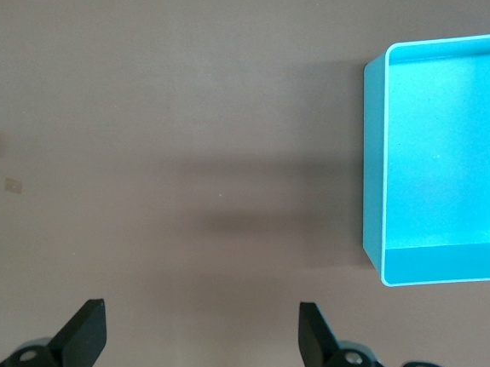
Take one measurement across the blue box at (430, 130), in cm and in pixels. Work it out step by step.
Actual size ≈ 32.0 cm
Edge pixels: (430, 41), (430, 283)
Size in the image = 283 - 41 = 242 px
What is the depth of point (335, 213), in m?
0.54
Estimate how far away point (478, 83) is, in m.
0.49
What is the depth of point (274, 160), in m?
0.53
